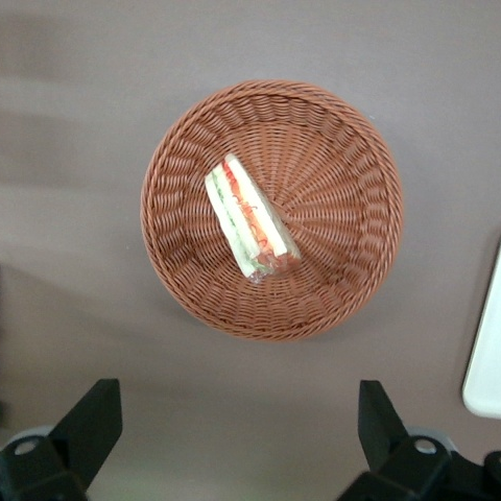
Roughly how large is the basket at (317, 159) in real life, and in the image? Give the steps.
Real size ≈ 28.9 cm
Edges: (141, 210), (401, 210)
Size in pixels = 401 − 141 = 260 px
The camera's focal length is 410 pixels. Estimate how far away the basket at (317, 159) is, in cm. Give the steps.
Depth = focal length × real size / size in pixels = 410 × 28.9 / 260 = 45.6 cm
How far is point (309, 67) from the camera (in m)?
0.470
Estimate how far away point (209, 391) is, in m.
0.562
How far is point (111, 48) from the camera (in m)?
0.472
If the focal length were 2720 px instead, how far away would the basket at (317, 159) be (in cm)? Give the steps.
Depth = focal length × real size / size in pixels = 2720 × 28.9 / 260 = 302.3 cm
